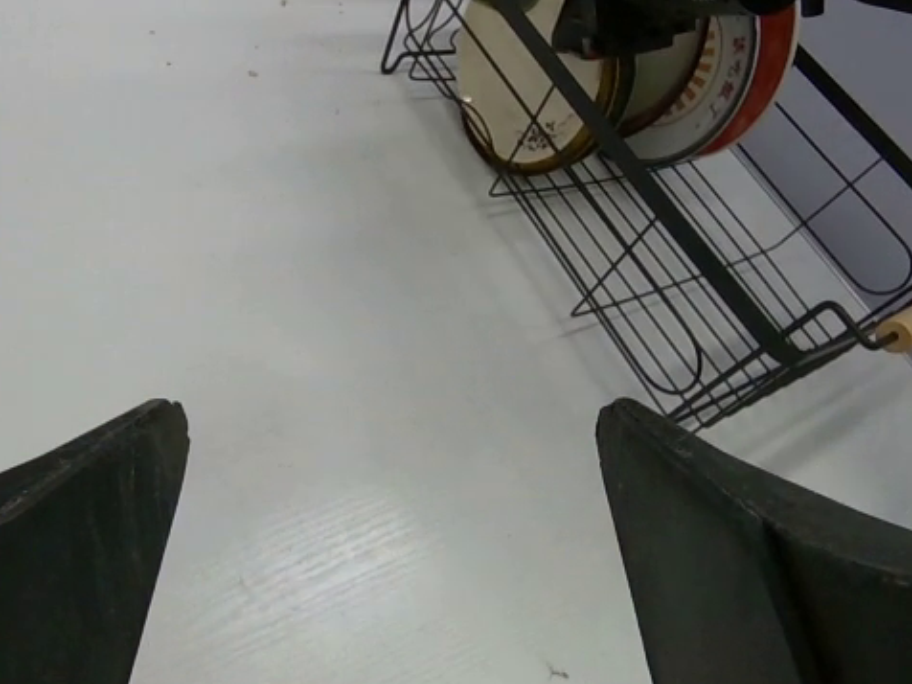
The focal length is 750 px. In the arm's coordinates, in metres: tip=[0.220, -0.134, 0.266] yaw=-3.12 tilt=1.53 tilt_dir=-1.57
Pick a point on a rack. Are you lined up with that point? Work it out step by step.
Rack: pixel (665, 219)
Spot straight below the gripper: (205, 675)
Gap right in the picture ≈ 0.207 m
Gap up in the picture ≈ 0.234 m
Picture right, in the arm's axes = (cos(yaw), sin(yaw)) = (cos(-3.12), sin(-3.12)) = (-1.000, -0.022)
Picture up, in the arm's axes = (-sin(yaw), cos(yaw)) = (0.022, -1.000)
Move = gap right * picture right + gap up * picture up = 0.207 * (-1.000, -0.022) + 0.234 * (0.022, -1.000) = (-0.202, -0.239) m
New position = tip + move = (0.220, -0.134) + (-0.202, -0.239) = (0.018, -0.373) m
Distance to move = sqrt((-0.202)^2 + (-0.239)^2) = 0.313 m
Lined up (within 0.02 m)? 0.313 >= 0.02, so no
